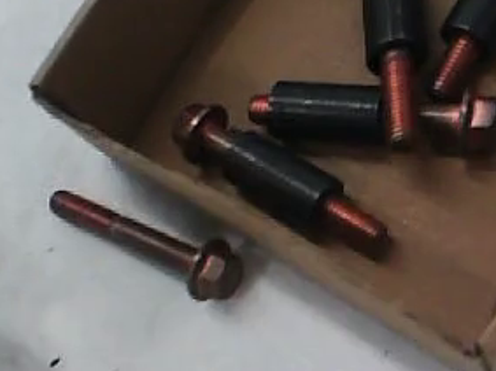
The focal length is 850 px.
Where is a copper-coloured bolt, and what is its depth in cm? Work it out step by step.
Location: (465, 126)
Endpoints: (461, 101), (466, 155)
Size in pixels = sqrt((466 - 461)^2 + (155 - 101)^2) = 54 px
Physical size: about 1.5 cm
Distance = focal length * physical size / size in pixels = 850 * 1.5 / 54 = 23.6 cm
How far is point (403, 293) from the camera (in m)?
0.243
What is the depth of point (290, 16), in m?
0.278
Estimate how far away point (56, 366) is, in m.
0.277
